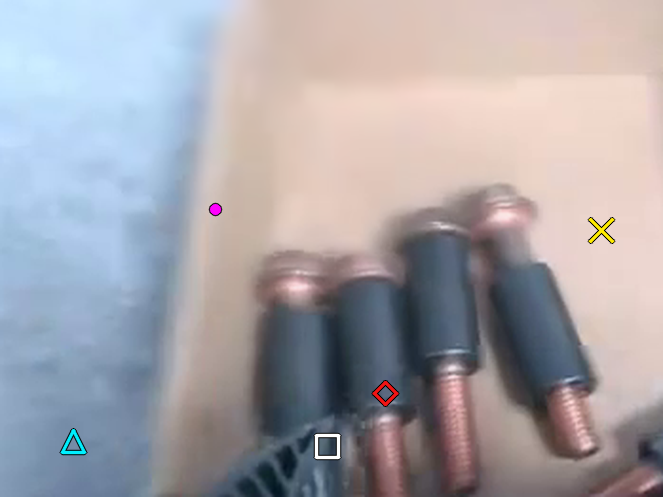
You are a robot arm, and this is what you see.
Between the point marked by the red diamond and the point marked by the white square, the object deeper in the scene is the point marked by the red diamond.
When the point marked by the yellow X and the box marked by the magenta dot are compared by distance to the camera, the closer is the box marked by the magenta dot.
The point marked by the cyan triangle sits 23.2 cm from the camera.
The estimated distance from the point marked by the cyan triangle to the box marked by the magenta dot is 7.8 cm.
